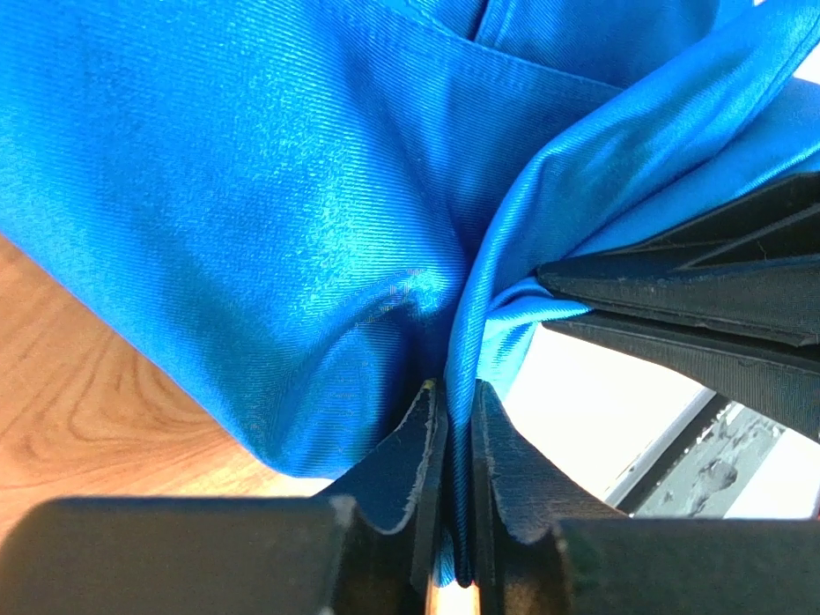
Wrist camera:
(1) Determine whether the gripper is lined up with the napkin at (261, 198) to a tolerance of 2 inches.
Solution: no
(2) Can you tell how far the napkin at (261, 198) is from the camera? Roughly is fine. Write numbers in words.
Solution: four inches
